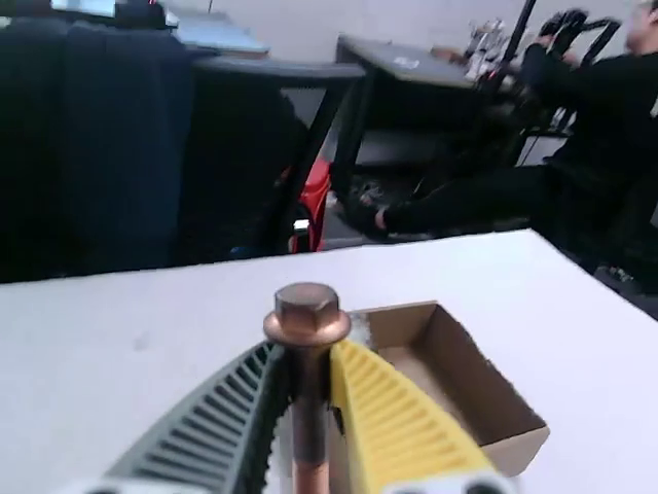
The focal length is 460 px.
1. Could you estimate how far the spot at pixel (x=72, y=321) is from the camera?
Its depth is about 372 mm.
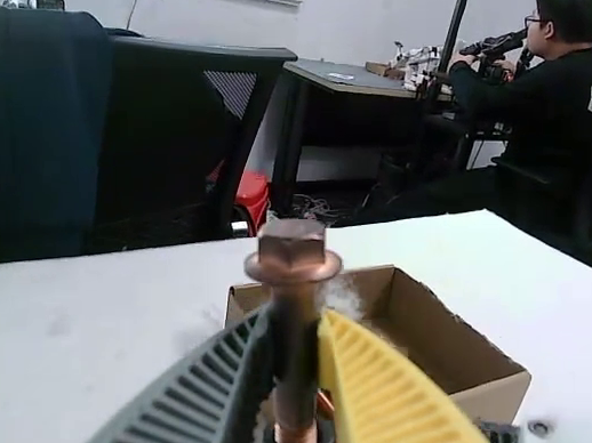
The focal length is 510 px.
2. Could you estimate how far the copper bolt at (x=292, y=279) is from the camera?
Its depth is about 110 mm.
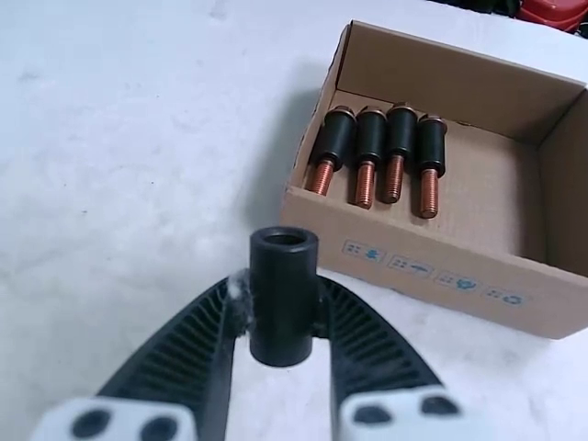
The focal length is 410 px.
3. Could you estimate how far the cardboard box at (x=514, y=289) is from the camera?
Its depth is about 174 mm.
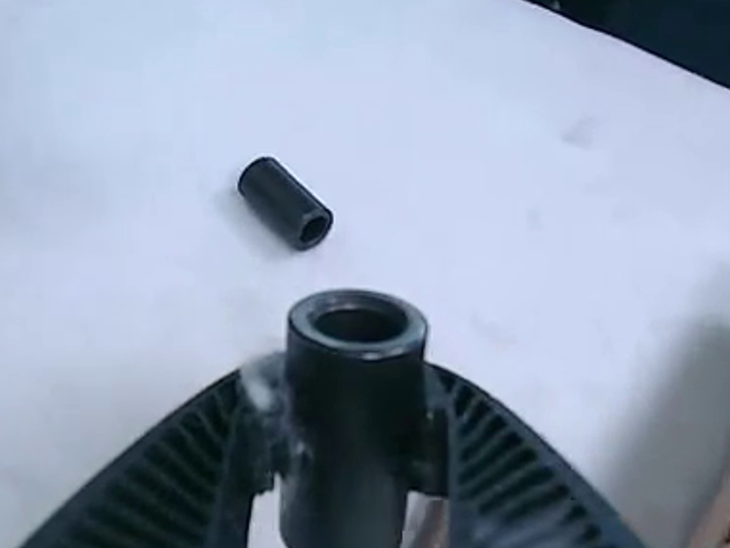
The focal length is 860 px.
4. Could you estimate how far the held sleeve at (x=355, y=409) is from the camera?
Its depth is about 116 mm.
